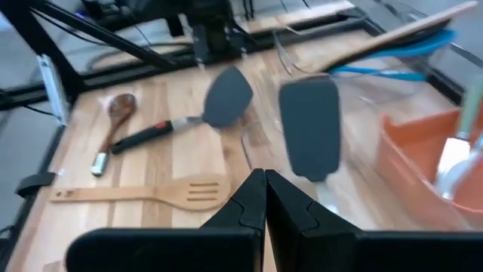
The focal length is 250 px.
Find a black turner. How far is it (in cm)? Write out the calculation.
Location: (309, 95)
Opposite edges: (306, 80), (320, 180)
Size in pixels = sqrt((320 - 306)^2 + (180 - 80)^2) = 101 px
True size: about 12.4 cm
Distance = focal length * true size / size in pixels = 250 * 12.4 / 101 = 30.7 cm
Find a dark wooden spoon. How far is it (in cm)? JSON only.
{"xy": [123, 106], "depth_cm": 51.2}
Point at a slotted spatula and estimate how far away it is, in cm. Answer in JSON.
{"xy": [193, 193], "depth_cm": 36.7}
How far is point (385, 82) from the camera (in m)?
0.475
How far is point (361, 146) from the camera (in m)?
0.386
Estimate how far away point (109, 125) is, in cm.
50.5
